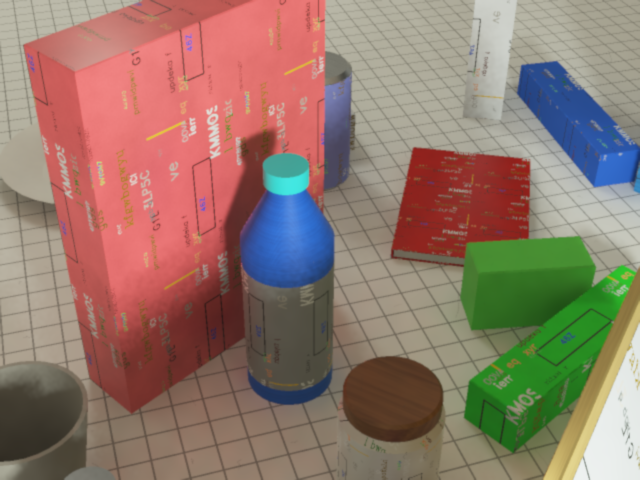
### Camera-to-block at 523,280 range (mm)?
744

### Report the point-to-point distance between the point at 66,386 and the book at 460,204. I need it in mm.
422

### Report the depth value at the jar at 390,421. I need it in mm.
559

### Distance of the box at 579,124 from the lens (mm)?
960

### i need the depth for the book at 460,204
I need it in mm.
894

